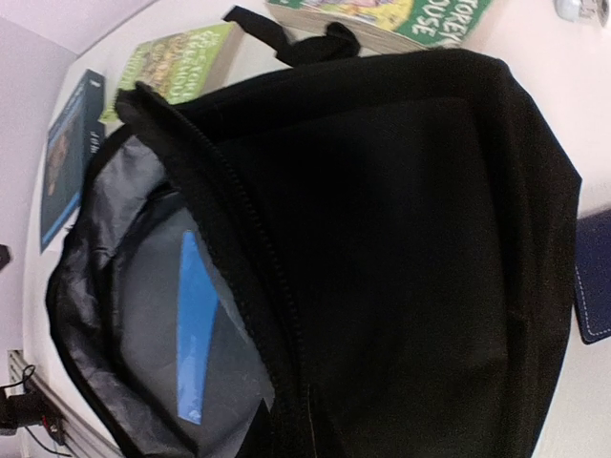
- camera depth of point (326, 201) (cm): 19
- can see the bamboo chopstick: NO.
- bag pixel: (402, 248)
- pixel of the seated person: No seated person in this image.
